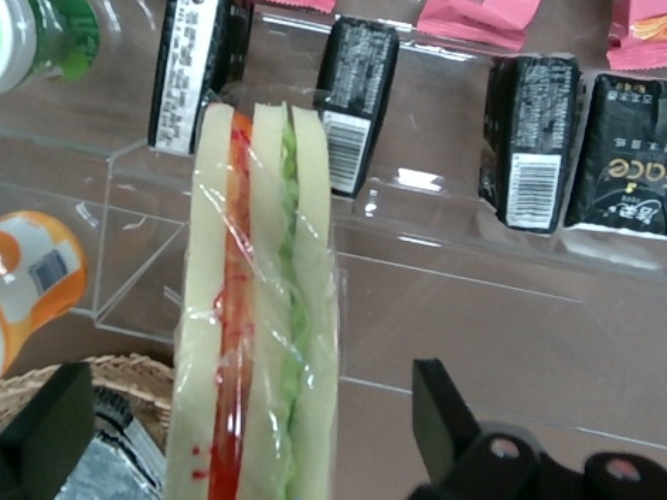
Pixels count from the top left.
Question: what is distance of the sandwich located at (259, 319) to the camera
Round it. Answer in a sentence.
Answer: I'd estimate 0.17 m.

